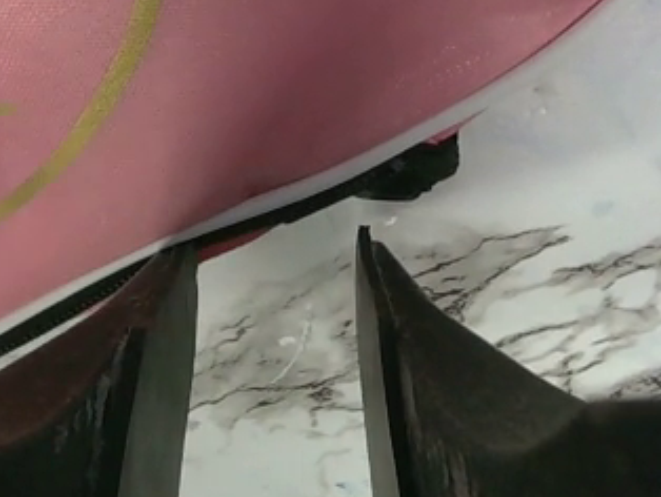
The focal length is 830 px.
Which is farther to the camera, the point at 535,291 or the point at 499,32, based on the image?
the point at 535,291

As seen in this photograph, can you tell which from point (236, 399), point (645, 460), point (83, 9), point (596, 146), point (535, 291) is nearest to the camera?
point (645, 460)

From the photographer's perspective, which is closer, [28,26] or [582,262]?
[28,26]

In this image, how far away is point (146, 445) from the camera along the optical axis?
0.104 m

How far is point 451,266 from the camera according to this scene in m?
0.168

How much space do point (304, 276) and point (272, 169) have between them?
0.111 feet

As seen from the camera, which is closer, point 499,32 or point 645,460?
point 645,460

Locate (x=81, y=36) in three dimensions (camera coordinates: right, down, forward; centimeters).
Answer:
(-3.8, -3.2, 12.2)

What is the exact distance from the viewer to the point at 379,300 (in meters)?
0.114

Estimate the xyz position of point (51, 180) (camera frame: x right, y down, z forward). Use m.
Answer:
(-0.047, -0.012, 0.139)

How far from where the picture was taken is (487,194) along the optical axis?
0.515 ft

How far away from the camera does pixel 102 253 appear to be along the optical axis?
0.151 m

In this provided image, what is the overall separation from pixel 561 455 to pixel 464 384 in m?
0.045

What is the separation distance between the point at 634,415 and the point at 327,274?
137 mm

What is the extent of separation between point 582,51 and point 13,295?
0.370 ft

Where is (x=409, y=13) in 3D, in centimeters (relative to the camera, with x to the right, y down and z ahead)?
(1.2, -3.6, 12.5)

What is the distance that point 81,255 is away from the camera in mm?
151

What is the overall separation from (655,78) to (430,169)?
42mm

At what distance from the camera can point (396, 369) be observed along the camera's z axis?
9.3 centimetres

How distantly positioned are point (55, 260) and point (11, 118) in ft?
0.102

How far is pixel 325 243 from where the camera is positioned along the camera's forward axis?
0.166m

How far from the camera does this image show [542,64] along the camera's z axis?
0.138 meters

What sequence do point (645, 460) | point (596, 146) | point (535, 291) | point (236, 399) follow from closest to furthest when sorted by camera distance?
point (645, 460) → point (596, 146) → point (535, 291) → point (236, 399)
